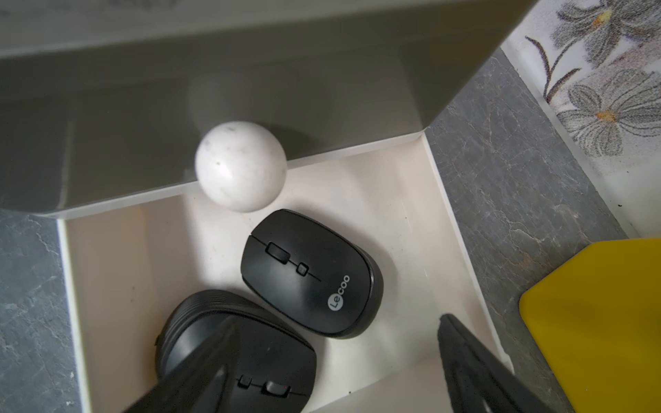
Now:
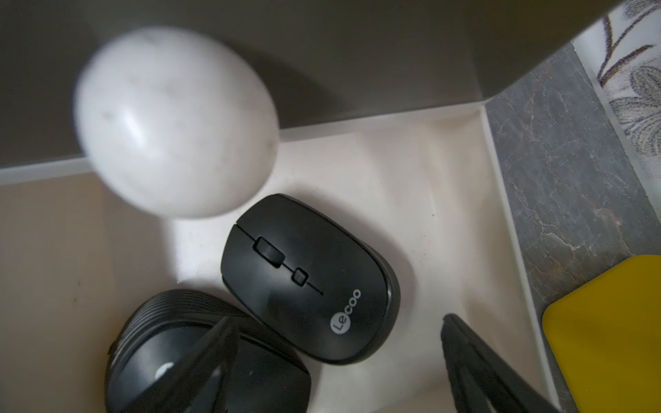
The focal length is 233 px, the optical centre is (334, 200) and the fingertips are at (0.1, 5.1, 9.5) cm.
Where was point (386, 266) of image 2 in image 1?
[368, 258]
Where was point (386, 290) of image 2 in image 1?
[369, 275]
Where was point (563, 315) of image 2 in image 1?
[536, 300]
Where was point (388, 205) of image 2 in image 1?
[369, 212]
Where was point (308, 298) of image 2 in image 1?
[310, 284]
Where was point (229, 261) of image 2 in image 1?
[247, 263]
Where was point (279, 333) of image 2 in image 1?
[287, 315]
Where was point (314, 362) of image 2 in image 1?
[317, 337]
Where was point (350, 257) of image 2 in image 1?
[340, 252]
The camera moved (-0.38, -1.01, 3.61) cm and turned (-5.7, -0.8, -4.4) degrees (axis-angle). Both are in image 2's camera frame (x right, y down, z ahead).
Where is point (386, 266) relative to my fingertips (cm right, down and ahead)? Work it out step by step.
In image 1: (368, 258)
Lens distortion: small
Corrected for the turn = (368, 258) rotated by (5.7, 0.8, 4.4) degrees = (367, 237)
Shift in y = 237 - 266 = -29 px
Pixels from centre = 237 - 200 = 37 px
Depth = (focal length * move down - pixels from centre * move ahead) / shift = (233 * (-1.01) - 37 * 3.61) / (-29) = (-235.33 - 133.57) / (-29) = -368.9 / (-29) = 12.7 cm
Right of the camera: about 2.8 cm
Down from the camera: about 3.4 cm
From the fingertips = (right, down, depth) - fingertips = (2.8, 3.4, 12.7) - (0.1, 5.1, 9.5) = (2.7, -1.7, 3.2) cm
Between the fingers? no
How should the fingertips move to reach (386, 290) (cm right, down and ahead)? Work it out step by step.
In image 1: (369, 275)
Lens distortion: small
Corrected for the turn = (369, 275) rotated by (5.7, 0.8, 4.4) degrees = (367, 253)
Shift in y = 253 - 290 = -37 px
Pixels from centre = 253 - 200 = 53 px
Depth = (focal length * move down - pixels from centre * move ahead) / shift = (233 * (-1.01) - 53 * 3.61) / (-37) = (-235.33 - 191.33) / (-37) = -426.66 / (-37) = 11.5 cm
Right of the camera: about 2.5 cm
Down from the camera: about 4.2 cm
From the fingertips = (right, down, depth) - fingertips = (2.5, 4.2, 11.5) - (0.1, 5.1, 9.5) = (2.4, -0.9, 2.0) cm
Between the fingers? no
